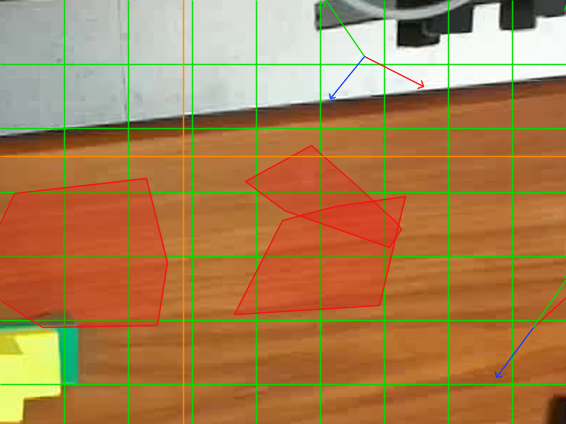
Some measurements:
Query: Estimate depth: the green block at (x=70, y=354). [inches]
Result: 18.8 inches.
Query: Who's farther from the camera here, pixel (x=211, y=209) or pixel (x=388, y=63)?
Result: Pixel (x=388, y=63).
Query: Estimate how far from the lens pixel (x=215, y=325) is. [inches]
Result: 20.7 inches.
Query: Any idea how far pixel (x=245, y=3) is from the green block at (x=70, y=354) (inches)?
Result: 33.6 inches.
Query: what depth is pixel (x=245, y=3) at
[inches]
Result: 50.0 inches.
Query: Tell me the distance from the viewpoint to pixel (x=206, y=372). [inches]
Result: 20.7 inches.
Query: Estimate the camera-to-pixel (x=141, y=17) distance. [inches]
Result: 48.5 inches.
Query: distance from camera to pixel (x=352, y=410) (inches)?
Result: 21.9 inches.
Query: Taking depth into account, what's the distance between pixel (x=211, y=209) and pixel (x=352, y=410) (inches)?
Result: 5.3 inches.
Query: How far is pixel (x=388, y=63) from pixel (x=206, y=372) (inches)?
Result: 34.2 inches.
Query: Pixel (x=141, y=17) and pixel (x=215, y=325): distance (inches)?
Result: 30.5 inches.
